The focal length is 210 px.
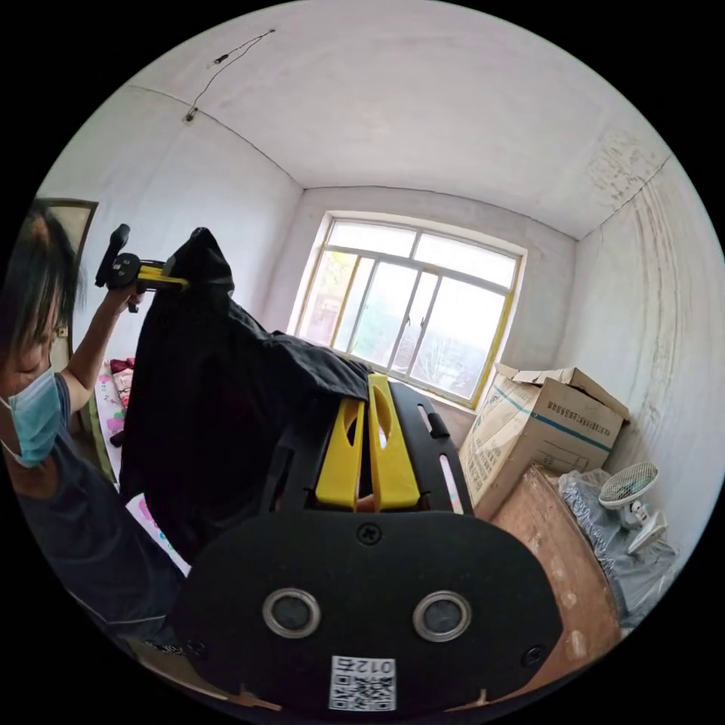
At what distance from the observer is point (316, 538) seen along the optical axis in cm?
4.2

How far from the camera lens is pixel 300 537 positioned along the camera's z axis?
4.2 cm

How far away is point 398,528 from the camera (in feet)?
0.148

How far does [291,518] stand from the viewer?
0.046m

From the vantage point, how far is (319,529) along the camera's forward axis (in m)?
0.044

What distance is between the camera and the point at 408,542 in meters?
0.041

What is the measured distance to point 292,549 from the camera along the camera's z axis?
0.039 meters

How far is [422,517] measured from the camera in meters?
0.047

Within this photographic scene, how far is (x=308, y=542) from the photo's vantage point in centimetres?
4.1
